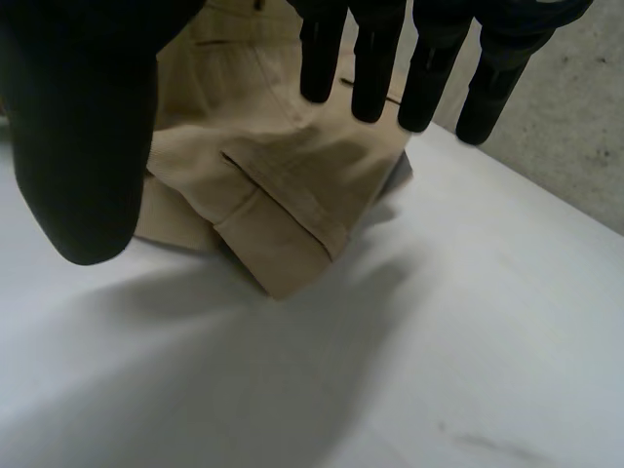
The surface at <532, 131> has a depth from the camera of 55 centimeters.
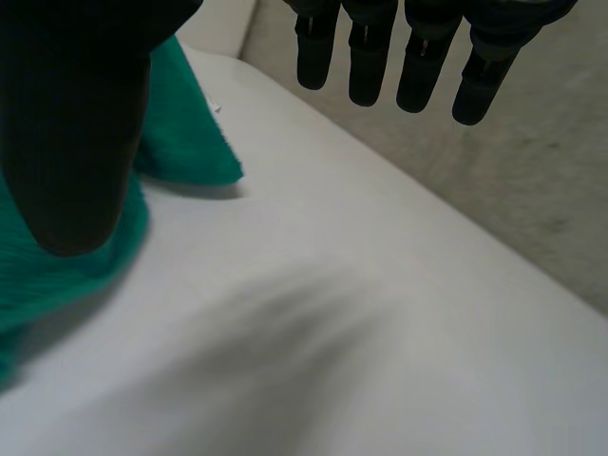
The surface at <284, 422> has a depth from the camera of 21 centimeters.
